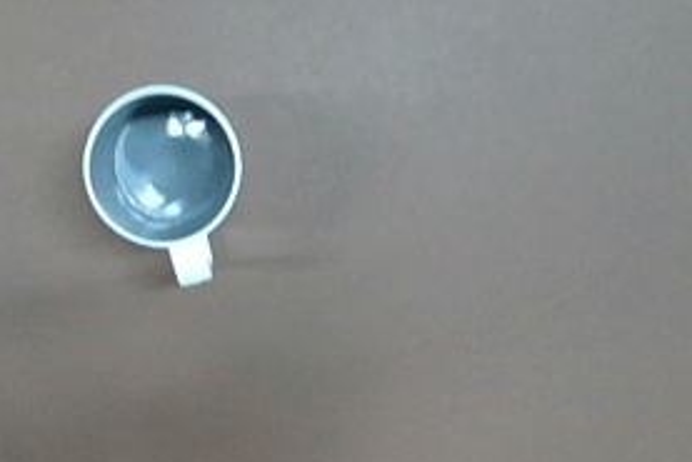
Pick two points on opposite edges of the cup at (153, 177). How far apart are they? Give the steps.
True span ≈ 8.8 cm
Edge pixels: (83, 156), (231, 201)
Span in pixels = √((231 - 83)² + (201 - 156)²) = 155 px
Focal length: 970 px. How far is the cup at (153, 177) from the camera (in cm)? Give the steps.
Depth = focal length × true span / span in pixels = 970 × 8.8 / 155 = 55.1 cm
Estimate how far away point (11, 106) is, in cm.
58.8
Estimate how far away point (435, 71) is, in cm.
58.1
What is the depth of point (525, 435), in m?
0.624
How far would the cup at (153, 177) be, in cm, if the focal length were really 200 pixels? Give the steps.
Depth = focal length × true span / span in pixels = 200 × 8.8 / 155 = 11.4 cm
